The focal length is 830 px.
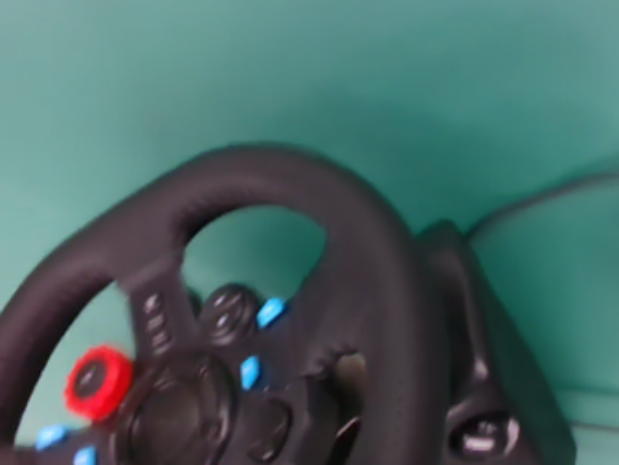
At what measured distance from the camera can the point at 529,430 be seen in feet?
1.289

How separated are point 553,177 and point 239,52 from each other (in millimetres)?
194

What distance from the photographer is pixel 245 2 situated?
19.12 inches

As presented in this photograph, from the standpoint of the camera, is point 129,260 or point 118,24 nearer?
point 129,260

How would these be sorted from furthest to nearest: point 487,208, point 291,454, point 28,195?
point 28,195
point 487,208
point 291,454

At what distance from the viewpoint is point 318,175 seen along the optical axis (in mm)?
382

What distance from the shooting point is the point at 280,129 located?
1.626 feet

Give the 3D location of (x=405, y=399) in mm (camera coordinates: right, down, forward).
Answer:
(35, 61, 299)

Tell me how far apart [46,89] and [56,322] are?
15.3 centimetres

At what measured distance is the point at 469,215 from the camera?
479 millimetres

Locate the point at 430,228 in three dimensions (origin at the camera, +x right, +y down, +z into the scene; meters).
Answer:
(0.068, -0.002, 0.462)

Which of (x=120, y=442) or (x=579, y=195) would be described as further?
(x=579, y=195)

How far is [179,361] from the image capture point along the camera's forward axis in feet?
1.265

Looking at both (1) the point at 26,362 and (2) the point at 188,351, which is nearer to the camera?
(2) the point at 188,351

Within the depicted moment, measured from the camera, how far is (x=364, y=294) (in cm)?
33.9

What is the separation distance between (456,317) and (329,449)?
10.2 centimetres

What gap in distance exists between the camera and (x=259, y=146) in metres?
0.414

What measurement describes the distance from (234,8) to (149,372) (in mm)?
216

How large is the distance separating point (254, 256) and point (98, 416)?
0.162m

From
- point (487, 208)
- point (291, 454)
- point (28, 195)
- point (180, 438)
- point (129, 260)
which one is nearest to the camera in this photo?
point (291, 454)

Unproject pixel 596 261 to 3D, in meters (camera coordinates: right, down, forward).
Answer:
(0.165, 0.017, 0.465)

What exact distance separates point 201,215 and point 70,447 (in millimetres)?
125

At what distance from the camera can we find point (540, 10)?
445mm
